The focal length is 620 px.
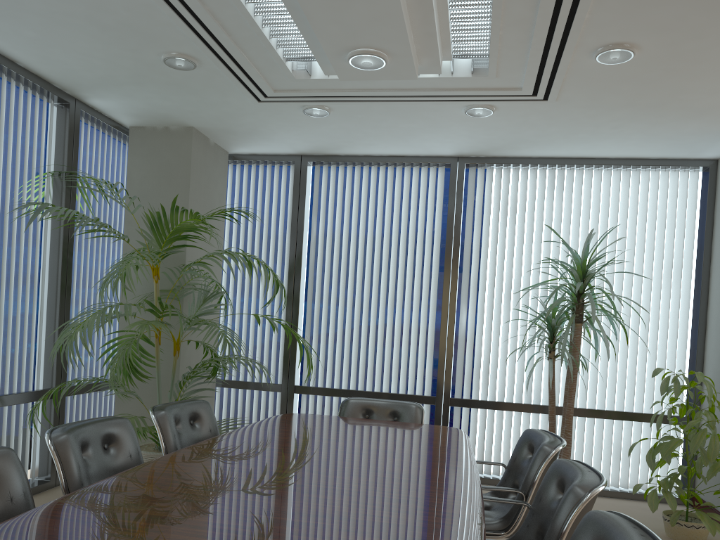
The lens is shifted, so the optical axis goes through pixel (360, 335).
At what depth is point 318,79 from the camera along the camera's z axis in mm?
4121

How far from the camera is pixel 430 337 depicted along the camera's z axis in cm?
596

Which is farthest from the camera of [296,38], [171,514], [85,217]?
[85,217]

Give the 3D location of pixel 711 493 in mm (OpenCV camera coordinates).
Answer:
(2877, 1294, 5080)

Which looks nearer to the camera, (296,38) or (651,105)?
(296,38)

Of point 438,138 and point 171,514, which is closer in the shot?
point 171,514

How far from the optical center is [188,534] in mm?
1891

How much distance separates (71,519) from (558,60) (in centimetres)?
345

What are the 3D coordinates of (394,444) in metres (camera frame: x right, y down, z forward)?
(0.20, 0.62, 3.52)

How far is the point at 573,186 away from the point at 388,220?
1746mm

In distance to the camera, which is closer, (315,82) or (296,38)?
(296,38)

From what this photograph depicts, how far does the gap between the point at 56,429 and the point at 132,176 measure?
3253 mm

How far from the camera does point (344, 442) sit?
138 inches

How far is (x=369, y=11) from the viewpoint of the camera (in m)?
2.85

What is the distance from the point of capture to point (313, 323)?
619 cm

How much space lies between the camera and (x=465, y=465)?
309 centimetres

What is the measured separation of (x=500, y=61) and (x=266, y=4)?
140 cm

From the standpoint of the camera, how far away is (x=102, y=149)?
5439 millimetres

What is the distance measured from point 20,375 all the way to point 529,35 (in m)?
4.14

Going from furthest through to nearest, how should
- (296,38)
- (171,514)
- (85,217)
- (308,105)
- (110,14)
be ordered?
(308,105), (85,217), (296,38), (110,14), (171,514)

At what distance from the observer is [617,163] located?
5541mm

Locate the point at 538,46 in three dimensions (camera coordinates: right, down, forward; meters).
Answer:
(1.00, -1.61, 3.45)

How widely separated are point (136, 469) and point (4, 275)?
2521 millimetres
